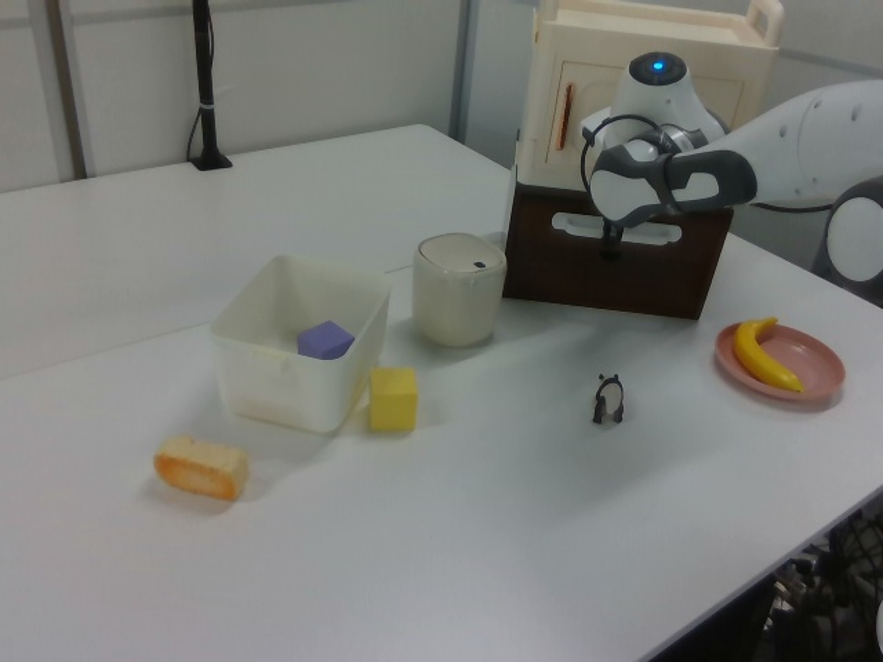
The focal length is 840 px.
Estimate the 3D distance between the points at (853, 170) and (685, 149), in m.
0.27
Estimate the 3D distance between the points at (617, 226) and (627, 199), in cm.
24.2
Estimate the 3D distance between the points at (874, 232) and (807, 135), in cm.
16.4
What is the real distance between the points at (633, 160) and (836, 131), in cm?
26.5
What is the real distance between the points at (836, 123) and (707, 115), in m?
0.28
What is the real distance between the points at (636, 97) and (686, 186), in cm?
18.0
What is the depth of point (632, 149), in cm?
100.1
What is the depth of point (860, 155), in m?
0.73
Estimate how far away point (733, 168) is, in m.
0.84
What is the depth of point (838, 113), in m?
0.75
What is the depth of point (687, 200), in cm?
91.2
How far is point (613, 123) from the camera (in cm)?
108.8
